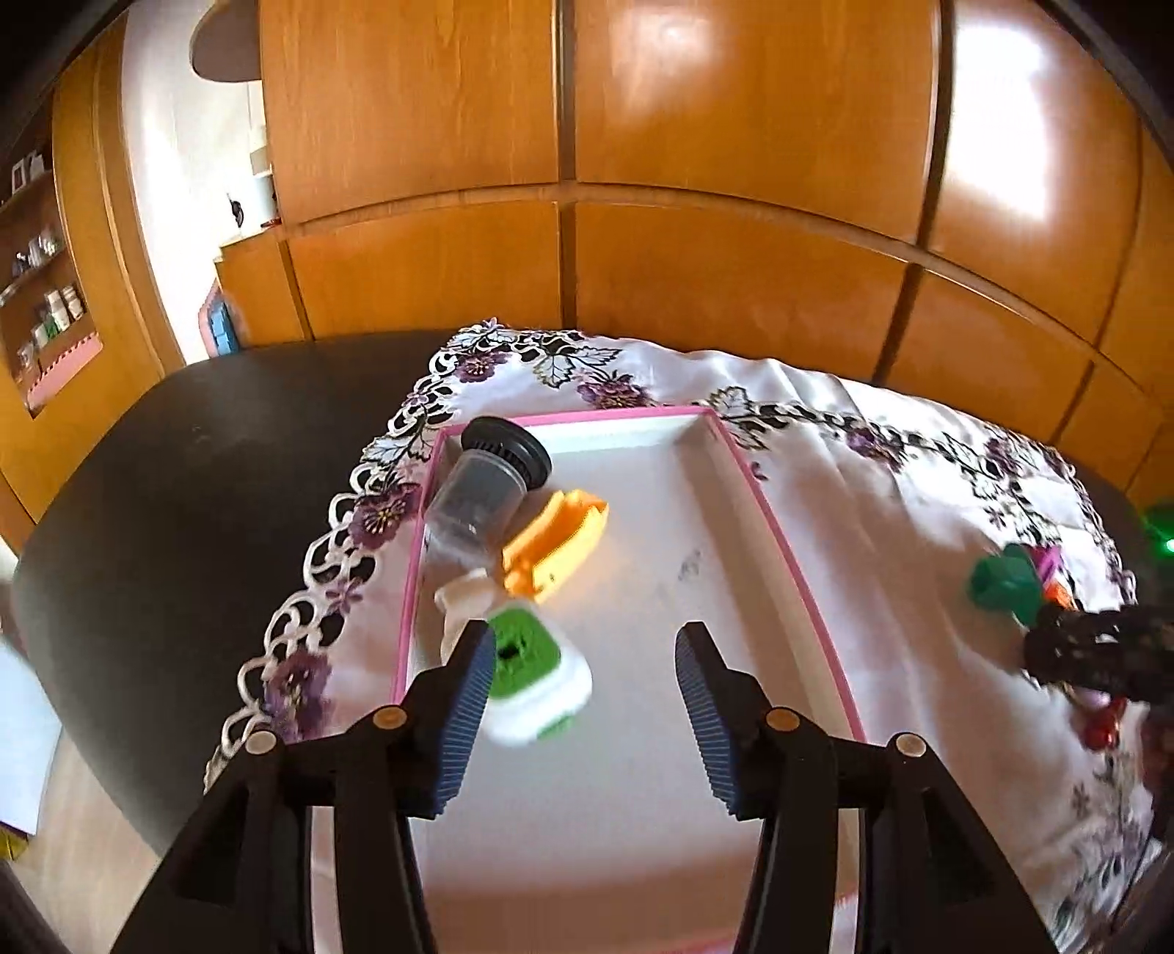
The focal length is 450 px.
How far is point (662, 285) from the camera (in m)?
0.430
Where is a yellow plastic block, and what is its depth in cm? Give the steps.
Position in the image: (548, 551)
Opposite edges: (530, 523), (578, 566)
Span in pixels = sqrt((578 - 530)^2 + (566 - 523)^2) = 64 px
True span: about 3.3 cm
Distance from the camera = focal length * true span / span in pixels = 450 * 3.3 / 64 = 23.2 cm
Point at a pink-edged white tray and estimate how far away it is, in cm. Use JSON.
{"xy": [585, 839], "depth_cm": 14.9}
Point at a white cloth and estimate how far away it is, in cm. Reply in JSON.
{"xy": [886, 492], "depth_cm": 29.2}
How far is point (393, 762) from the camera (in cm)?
6.6
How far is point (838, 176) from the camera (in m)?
0.295
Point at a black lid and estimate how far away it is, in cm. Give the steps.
Position in the image: (495, 435)
Opposite edges: (469, 424), (549, 473)
Span in pixels = sqrt((549 - 469)^2 + (473 - 424)^2) = 94 px
True span: about 5.4 cm
Distance from the camera = focal length * true span / span in pixels = 450 * 5.4 / 94 = 25.9 cm
